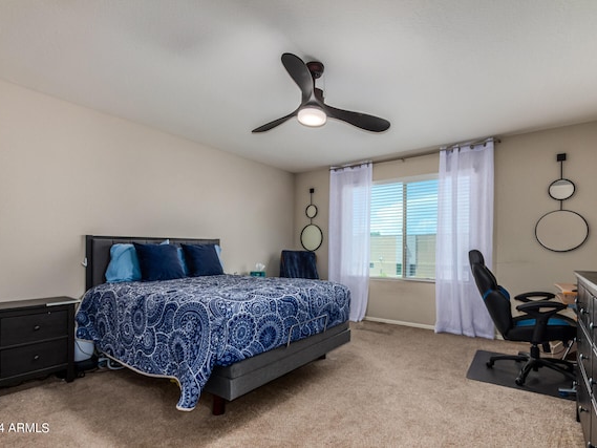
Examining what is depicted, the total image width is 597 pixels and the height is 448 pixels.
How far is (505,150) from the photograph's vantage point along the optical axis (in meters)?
4.08

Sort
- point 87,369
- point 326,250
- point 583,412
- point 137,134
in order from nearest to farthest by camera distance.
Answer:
point 583,412
point 87,369
point 137,134
point 326,250

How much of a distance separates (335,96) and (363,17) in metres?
1.08

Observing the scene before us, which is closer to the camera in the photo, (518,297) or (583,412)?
(583,412)

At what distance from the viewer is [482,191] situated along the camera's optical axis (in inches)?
163

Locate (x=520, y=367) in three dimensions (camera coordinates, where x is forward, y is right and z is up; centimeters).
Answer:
(307, 213, -137)

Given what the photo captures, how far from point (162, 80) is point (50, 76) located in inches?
35.8

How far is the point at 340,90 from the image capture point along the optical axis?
2959 millimetres

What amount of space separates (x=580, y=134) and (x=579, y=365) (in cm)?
283

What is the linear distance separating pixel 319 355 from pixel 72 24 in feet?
9.85

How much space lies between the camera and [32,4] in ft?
6.54

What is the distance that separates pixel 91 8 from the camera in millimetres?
2006

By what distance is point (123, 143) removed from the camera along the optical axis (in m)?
3.77

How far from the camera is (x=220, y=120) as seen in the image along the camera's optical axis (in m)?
3.73

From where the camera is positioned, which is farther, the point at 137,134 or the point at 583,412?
the point at 137,134

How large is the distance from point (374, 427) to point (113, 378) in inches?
90.1

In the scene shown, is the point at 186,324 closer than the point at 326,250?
Yes

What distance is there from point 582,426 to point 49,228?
4395mm

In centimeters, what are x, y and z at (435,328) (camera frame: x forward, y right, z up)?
(439, 186, -141)

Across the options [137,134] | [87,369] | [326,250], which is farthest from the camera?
[326,250]

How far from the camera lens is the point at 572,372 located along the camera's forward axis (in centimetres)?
275

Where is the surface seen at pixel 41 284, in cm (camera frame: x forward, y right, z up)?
(314, -236, -56)

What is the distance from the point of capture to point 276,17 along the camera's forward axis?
79.4 inches
